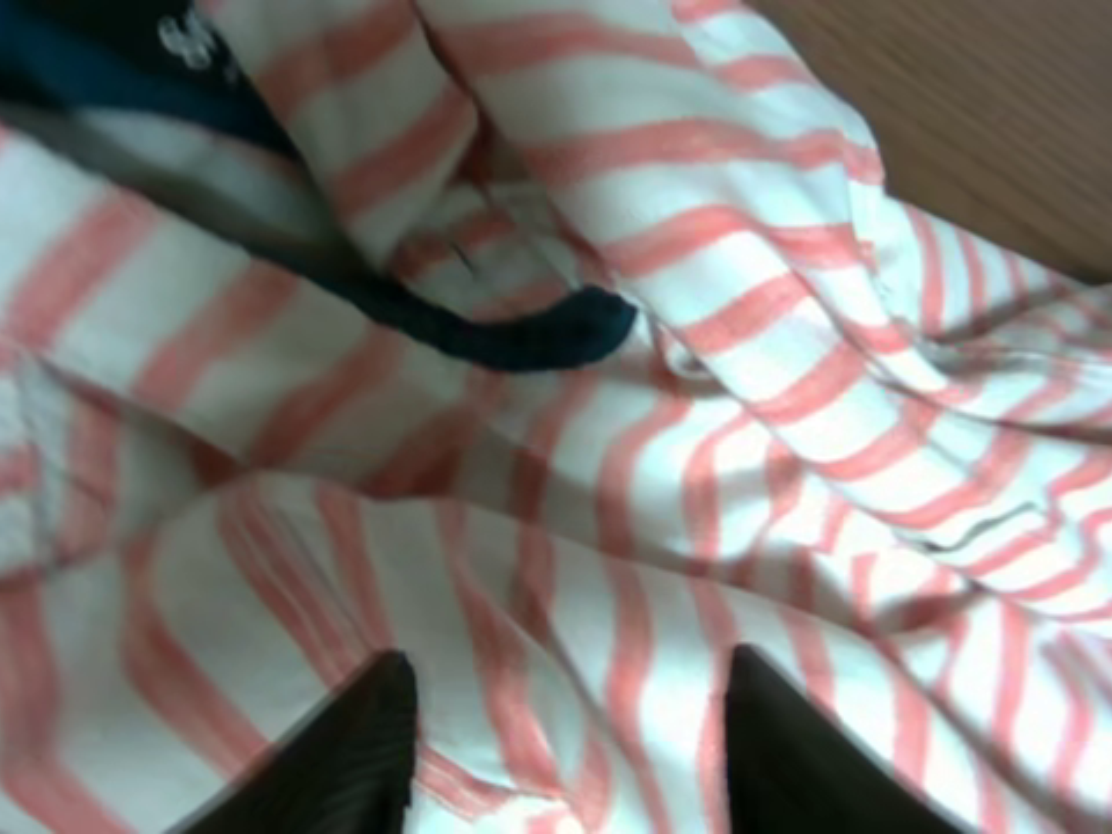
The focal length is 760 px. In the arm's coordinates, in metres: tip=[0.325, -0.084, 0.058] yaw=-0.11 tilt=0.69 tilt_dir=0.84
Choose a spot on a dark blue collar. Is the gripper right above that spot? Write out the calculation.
Dark blue collar: at (503, 337)
Where the gripper would land: (431, 621)
Offset right in the image ≈ 0.015 m
Offset up in the image ≈ 0.055 m
Image right, in the arm's axes = (cos(yaw), sin(yaw)) = (cos(-0.11), sin(-0.11)) = (0.994, -0.110)
Image up, in the arm's axes = (-sin(yaw), cos(yaw)) = (0.110, 0.994)
Move = offset right * image right + offset up * image up = 0.015 * (0.994, -0.110) + 0.055 * (0.110, 0.994) = (0.021, 0.053) m
Goal = tip + move = (0.325, -0.084) + (0.021, 0.053) = (0.346, -0.031) m
Distance to move = sqrt(0.021^2 + 0.053^2) = 0.057 m
Lined up (within 0.02 m)? 0.057 >= 0.02, so no
